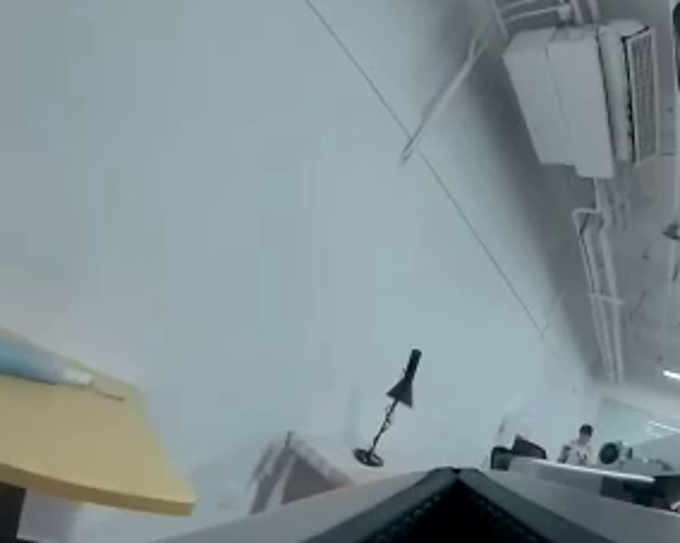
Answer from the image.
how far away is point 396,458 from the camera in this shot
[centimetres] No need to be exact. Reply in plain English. The z-distance from the camera to point 396,458 is 192 cm.
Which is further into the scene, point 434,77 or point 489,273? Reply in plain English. Of point 434,77 and point 489,273, the more distant from the viewpoint is point 489,273.
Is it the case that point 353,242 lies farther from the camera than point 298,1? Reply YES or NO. YES
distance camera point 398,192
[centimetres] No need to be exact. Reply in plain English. Point 398,192 is at a depth of 163 cm.
